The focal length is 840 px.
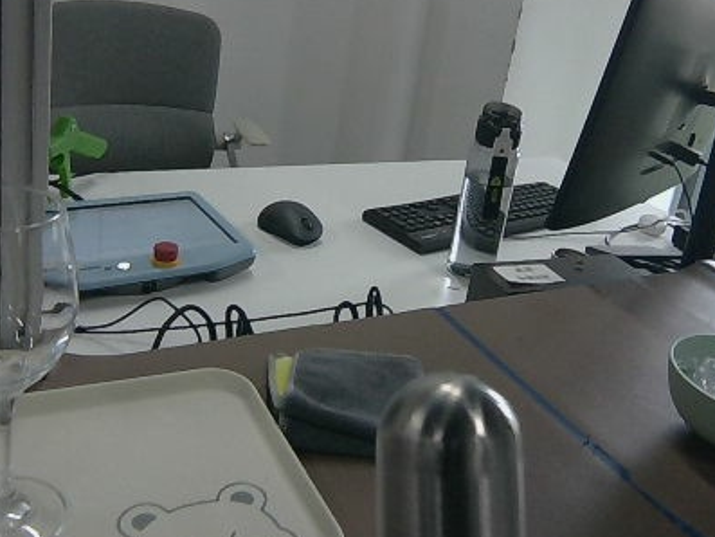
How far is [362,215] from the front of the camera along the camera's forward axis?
1327mm

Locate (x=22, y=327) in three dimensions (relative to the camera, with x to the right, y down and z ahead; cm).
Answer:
(-17.1, 2.9, 43.9)

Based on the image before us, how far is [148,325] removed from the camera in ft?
3.081

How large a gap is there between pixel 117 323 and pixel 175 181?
47.0 centimetres

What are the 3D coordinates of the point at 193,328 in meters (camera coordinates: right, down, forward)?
(-0.160, 0.059, 0.836)

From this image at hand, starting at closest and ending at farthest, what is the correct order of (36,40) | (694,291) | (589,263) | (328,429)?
(36,40)
(328,429)
(694,291)
(589,263)

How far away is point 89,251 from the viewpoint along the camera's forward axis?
1041 millimetres

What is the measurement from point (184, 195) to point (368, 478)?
0.751 meters

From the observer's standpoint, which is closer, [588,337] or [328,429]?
[328,429]

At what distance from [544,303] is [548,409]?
0.676 feet

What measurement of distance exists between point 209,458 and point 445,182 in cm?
103.1

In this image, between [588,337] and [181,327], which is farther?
[181,327]

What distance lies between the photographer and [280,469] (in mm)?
581

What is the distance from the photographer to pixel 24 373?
450 mm

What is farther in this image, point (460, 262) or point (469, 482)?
point (460, 262)

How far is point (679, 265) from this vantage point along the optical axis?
118.7 cm

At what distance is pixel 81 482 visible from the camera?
54.8 cm

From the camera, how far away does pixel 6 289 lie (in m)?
0.433

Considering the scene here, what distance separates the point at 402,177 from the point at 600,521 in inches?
40.52

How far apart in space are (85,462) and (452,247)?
28.37 inches

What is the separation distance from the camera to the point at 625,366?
0.785m

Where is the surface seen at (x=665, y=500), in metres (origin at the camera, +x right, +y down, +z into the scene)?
(0.223, 0.167, 0.610)

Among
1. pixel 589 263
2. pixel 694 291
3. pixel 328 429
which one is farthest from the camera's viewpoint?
pixel 589 263
